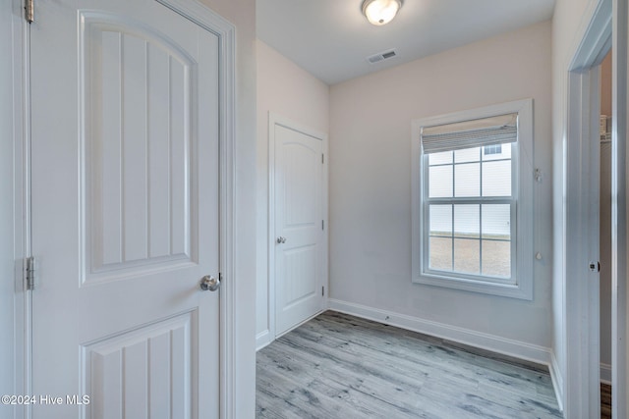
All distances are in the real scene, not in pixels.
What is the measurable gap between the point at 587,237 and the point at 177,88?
2136 mm

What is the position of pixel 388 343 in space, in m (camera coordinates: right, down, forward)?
(0.65, 1.18, 2.47)

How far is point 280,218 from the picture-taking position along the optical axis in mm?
2668

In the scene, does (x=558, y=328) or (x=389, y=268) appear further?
(x=389, y=268)

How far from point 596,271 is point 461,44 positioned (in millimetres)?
2015

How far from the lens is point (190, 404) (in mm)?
1162

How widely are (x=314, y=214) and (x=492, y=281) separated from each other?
1.75 metres

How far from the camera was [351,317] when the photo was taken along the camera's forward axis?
10.00 ft

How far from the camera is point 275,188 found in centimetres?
261

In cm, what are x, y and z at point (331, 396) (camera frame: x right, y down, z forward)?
(11, 120, 180)

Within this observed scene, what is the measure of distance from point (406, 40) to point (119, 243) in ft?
8.36

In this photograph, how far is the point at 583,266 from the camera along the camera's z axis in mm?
1514

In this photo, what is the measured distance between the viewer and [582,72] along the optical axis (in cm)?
152

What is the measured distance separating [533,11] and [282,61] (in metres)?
1.98

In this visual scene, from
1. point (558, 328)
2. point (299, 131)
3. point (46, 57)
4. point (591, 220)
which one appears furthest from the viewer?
point (299, 131)

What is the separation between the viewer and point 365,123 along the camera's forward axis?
301 centimetres

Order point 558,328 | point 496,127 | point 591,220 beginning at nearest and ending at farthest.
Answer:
point 591,220
point 558,328
point 496,127

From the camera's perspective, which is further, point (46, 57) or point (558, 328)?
point (558, 328)

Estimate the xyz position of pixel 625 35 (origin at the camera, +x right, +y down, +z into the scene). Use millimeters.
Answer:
(885, -495, 802)

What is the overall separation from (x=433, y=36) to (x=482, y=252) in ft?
6.15

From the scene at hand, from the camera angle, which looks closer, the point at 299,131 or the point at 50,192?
the point at 50,192

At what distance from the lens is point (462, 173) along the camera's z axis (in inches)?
100

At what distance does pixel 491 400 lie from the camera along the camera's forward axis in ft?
5.79
